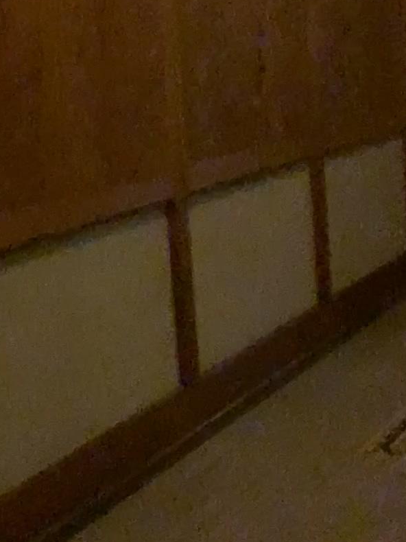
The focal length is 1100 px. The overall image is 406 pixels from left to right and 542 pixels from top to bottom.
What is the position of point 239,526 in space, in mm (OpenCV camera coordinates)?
(101, 725, 3285)

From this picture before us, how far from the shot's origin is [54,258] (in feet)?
10.6

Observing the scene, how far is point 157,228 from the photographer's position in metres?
3.75

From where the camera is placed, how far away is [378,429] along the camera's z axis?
4.00 meters

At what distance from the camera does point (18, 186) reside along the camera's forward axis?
120 inches

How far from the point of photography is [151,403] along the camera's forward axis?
3776 mm

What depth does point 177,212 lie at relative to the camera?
3860mm

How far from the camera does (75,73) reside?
324 centimetres

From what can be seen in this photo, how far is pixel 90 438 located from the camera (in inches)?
136

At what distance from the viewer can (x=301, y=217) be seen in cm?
479
